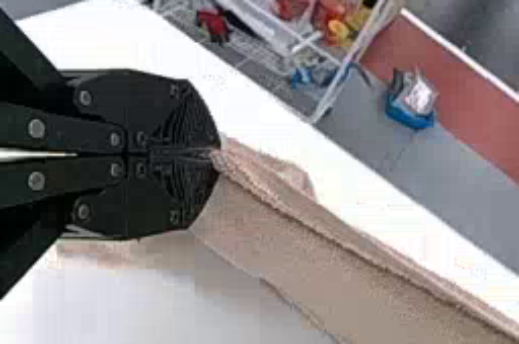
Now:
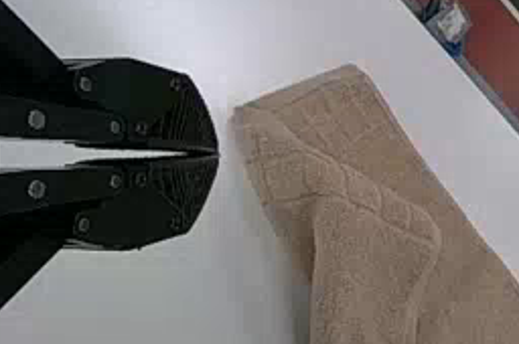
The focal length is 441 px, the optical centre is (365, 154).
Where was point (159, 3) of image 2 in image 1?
[92, 260]
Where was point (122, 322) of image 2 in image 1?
out of view
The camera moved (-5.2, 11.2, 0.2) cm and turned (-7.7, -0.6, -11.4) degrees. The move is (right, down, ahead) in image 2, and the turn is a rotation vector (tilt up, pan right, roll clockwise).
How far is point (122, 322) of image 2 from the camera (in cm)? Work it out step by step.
In image 1: out of view, so can't triangulate
Depth ≈ 24.1 cm
